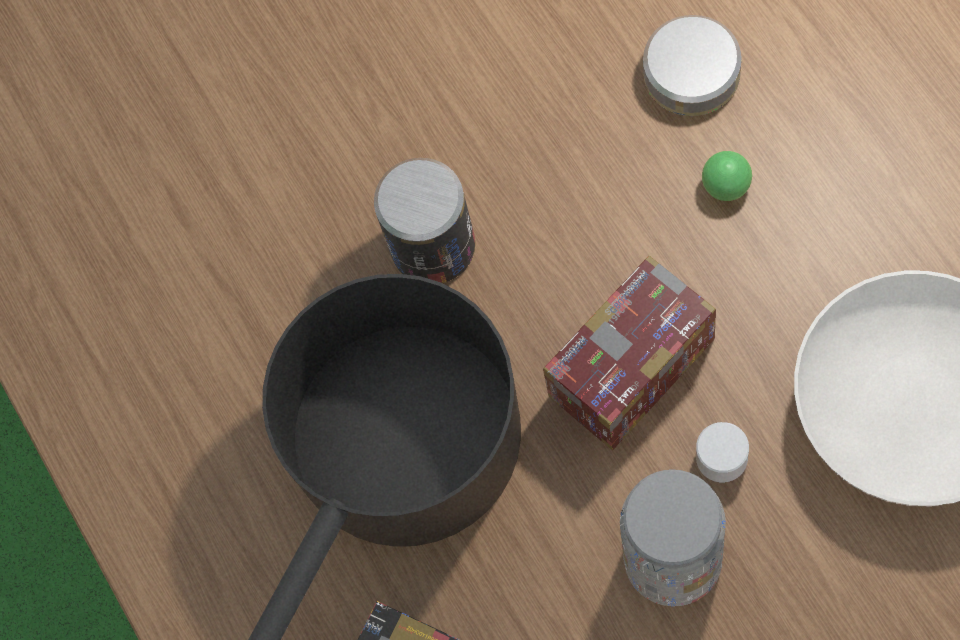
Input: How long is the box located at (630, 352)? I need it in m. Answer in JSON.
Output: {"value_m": 0.14}
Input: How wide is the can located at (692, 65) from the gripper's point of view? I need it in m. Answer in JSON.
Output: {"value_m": 0.08}
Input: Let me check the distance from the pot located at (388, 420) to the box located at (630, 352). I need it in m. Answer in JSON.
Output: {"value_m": 0.22}
